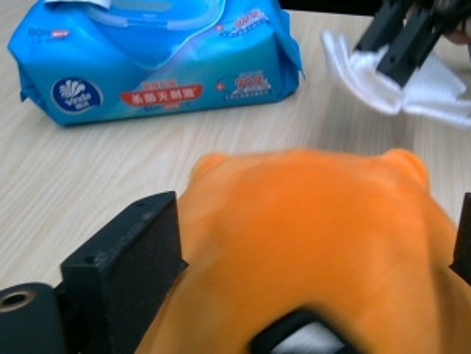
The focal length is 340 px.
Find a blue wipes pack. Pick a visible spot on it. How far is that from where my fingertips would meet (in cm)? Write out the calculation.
Where the fingertips would meet: pixel (316, 209), depth ~ 11.4 cm
Blue wipes pack: pixel (152, 61), depth ~ 24.0 cm
Ahead = object depth - fingertip depth = 24.0 - 11.4 = 12.6 cm
Right of the fingertips ~ -10.6 cm
Down from the fingertips ~ -9.6 cm
Distance = sqrt(ahead**2 + right**2 + down**2) = sqrt(12.6**2 + (-10.6)**2 + (-9.6)**2) = 19.1 cm
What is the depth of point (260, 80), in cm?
26.6
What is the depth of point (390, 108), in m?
0.169
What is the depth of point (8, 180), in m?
0.243
